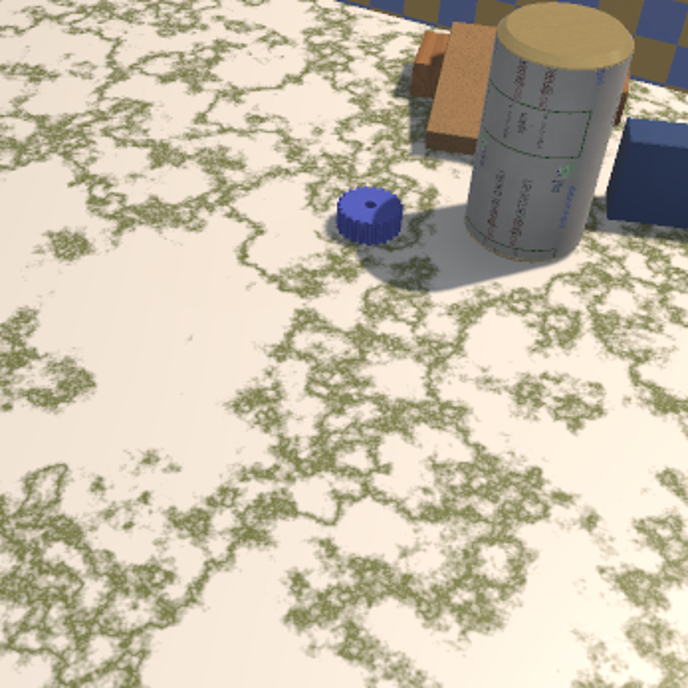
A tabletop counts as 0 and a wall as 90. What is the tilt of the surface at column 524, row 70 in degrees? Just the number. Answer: 89
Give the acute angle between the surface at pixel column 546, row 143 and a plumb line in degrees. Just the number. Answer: 0
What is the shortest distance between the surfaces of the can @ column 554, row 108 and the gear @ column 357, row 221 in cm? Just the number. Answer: 3.6
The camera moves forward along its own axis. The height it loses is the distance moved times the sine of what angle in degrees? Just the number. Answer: 43
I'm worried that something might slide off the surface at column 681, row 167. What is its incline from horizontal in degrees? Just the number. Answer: 90
